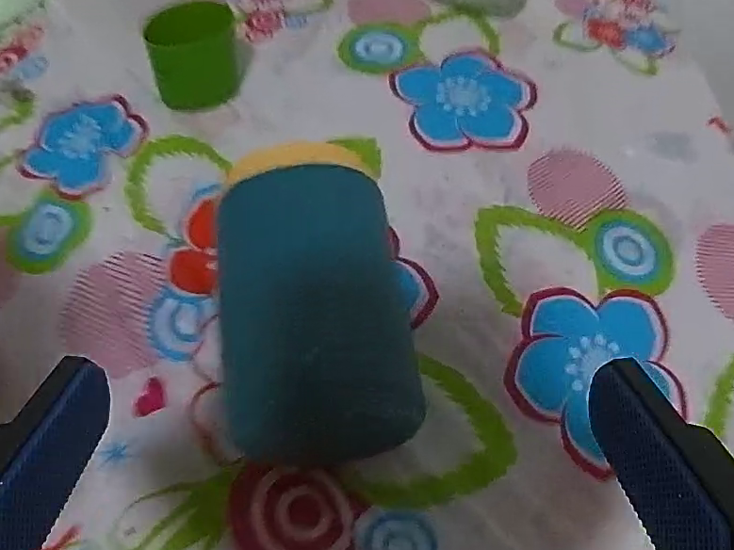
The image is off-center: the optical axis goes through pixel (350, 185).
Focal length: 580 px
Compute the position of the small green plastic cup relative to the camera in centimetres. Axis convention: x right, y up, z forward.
[-8.2, 7.5, 29.0]

